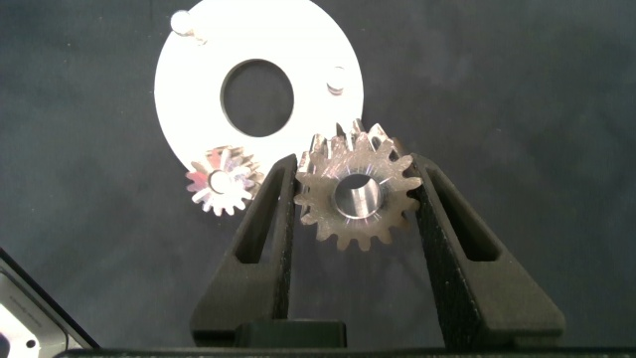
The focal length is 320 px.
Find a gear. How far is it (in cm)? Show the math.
Position in the image: (354, 209)
Edge pixels: (303, 206), (405, 170)
Span in pixels = sqrt((405 - 303)^2 + (206 - 170)^2) = 108 px
Physical span ≈ 3.5 cm
Distance = focal length * physical span / span in pixels = 320 * 3.5 / 108 = 10.4 cm
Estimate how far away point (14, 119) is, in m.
0.231
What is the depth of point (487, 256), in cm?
8.1
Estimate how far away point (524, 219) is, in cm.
22.5
